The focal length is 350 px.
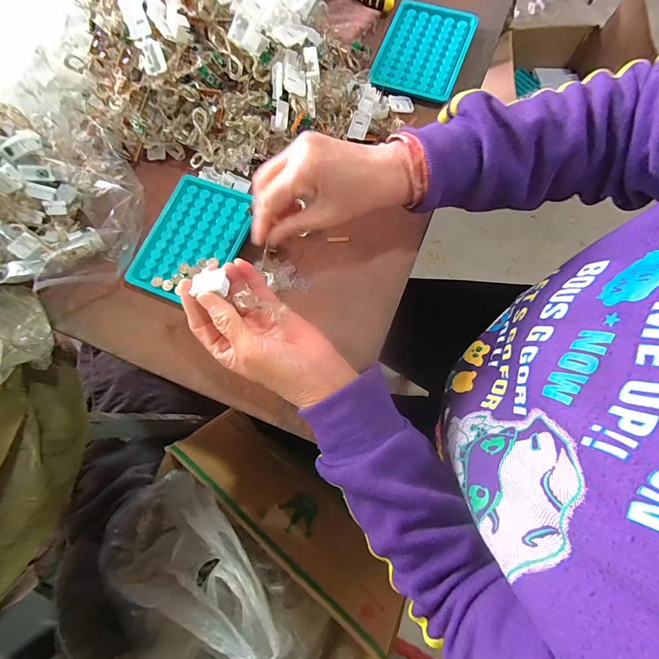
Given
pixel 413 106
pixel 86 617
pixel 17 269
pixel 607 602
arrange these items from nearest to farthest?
pixel 607 602
pixel 17 269
pixel 413 106
pixel 86 617

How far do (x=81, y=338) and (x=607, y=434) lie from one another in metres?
0.43

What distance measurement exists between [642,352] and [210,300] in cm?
27.0

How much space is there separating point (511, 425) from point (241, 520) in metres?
0.42

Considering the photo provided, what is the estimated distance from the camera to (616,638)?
0.460 ft

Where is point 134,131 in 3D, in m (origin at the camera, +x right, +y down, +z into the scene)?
(-0.210, -0.213, 0.374)

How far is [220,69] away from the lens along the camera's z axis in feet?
1.10

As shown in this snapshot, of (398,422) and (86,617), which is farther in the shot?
(86,617)

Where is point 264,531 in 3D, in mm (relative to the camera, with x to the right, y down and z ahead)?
(-96, 298, 512)

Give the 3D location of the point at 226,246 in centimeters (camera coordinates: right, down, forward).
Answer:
(-10.5, -8.5, 35.4)

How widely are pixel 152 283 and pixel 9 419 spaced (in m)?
0.18

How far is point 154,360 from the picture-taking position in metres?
0.34

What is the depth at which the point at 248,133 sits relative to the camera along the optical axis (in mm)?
356

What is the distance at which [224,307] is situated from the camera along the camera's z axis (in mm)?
261

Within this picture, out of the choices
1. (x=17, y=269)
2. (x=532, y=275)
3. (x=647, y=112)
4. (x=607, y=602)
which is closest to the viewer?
(x=607, y=602)

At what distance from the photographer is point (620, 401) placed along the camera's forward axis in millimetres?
186

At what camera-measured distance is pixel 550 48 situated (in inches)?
45.51

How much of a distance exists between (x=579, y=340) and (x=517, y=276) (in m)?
1.03

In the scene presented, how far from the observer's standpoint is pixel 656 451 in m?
0.16

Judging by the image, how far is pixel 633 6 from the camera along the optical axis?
1.00 metres

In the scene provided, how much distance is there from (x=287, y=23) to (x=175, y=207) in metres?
0.21

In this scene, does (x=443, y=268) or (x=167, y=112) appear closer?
(x=167, y=112)
